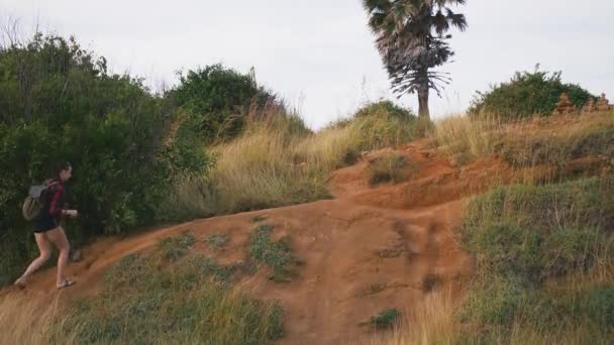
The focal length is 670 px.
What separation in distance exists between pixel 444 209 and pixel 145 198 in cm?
413

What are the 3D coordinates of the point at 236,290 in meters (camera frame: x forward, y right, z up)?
(7.13, -0.75, -1.25)

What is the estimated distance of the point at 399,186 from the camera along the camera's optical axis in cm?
1003

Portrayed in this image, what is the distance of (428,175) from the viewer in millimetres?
10305

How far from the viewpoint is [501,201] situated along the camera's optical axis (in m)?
8.30

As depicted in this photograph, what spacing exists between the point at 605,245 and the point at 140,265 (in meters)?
5.37

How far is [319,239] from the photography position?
8758mm

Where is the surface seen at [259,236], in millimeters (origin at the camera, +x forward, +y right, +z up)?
(8609, -618, -826)

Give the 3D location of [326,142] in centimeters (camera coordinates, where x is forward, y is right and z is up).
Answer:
(1327, 39, 59)

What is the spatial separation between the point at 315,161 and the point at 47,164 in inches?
212

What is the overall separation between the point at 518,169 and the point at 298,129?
22.2 ft

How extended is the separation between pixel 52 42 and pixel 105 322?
517cm

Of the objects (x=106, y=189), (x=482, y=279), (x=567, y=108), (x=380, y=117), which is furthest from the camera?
(x=380, y=117)

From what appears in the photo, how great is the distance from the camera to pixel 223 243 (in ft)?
28.0

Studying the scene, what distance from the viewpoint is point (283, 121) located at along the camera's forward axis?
1516 cm

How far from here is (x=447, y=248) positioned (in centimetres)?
822

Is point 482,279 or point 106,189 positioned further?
point 106,189

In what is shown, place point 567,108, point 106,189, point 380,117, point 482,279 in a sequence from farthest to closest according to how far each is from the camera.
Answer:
1. point 380,117
2. point 567,108
3. point 106,189
4. point 482,279

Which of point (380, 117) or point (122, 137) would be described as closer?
point (122, 137)

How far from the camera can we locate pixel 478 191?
371 inches

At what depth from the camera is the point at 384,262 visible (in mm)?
8180

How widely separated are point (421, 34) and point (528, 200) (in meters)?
14.7

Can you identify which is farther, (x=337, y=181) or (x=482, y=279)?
(x=337, y=181)
